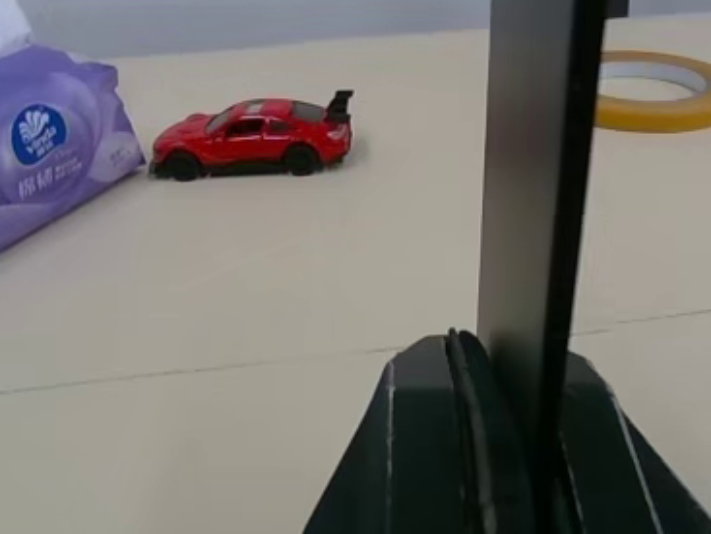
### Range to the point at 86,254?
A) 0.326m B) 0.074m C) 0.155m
A)

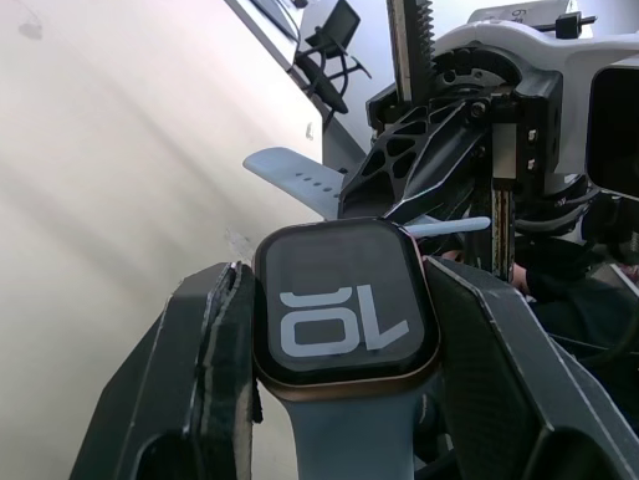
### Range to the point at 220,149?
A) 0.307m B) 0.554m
A)

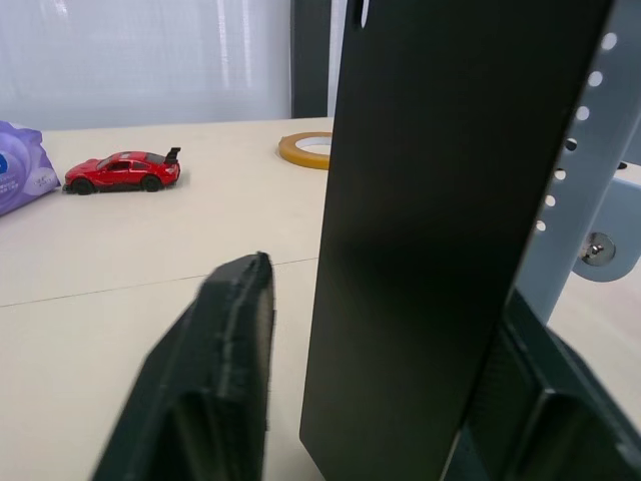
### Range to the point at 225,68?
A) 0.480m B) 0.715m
B)

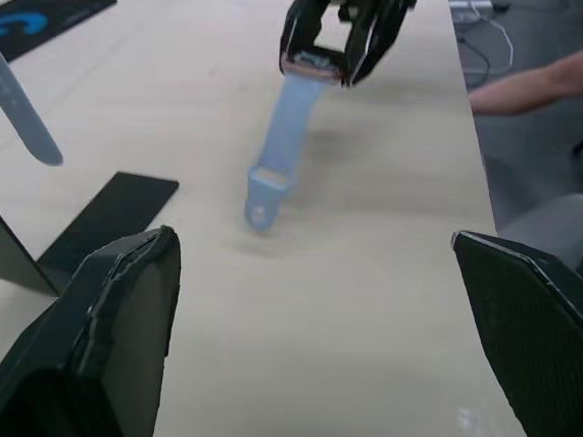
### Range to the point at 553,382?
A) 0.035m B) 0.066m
B)

